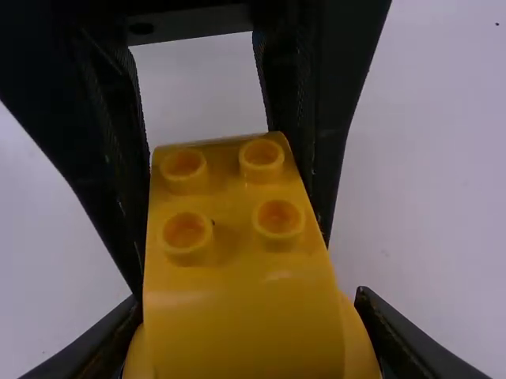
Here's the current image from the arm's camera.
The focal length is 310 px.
Q1. lateral offset of the yellow build seen at (x=245, y=303) from the end effector's fingertips.
A1. Left 0.2 cm.

Q2. wrist cam says up or down from the gripper's centerline for the yellow build seen at (x=245, y=303)?
A2. Up.

